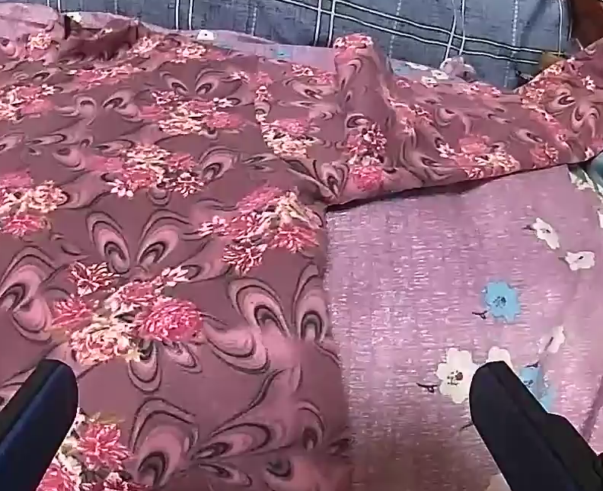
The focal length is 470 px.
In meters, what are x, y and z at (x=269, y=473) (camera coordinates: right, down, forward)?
(-0.010, 0.083, 0.157)

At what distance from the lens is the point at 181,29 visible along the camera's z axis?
0.430 metres

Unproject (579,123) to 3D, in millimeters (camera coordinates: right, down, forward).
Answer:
(251, -104, 356)

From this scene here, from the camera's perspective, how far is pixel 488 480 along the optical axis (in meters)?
0.173

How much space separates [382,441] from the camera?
181 mm

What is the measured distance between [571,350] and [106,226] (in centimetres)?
25.1

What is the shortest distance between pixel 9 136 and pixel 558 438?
1.003 feet

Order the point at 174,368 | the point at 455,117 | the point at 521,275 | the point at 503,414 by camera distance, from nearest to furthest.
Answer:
the point at 503,414 → the point at 174,368 → the point at 521,275 → the point at 455,117

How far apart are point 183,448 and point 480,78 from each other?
17.93 inches

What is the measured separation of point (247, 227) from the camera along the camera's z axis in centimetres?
21.8

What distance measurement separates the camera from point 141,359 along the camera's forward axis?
0.171m

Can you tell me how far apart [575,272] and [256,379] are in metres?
0.214

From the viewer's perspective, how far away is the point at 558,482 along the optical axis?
66 millimetres

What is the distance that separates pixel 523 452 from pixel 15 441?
0.098 m

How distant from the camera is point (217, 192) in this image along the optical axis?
0.780 ft

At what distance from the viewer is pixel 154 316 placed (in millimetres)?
184

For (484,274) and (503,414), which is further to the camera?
(484,274)

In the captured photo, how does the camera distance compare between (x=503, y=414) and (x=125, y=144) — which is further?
(x=125, y=144)

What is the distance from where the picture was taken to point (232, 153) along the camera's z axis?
0.862 ft

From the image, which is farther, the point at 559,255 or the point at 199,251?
the point at 559,255

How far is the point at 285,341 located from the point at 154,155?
13.7cm

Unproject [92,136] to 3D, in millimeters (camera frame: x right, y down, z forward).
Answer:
(-126, -65, 258)

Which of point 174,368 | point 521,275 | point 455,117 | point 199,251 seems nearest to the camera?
point 174,368
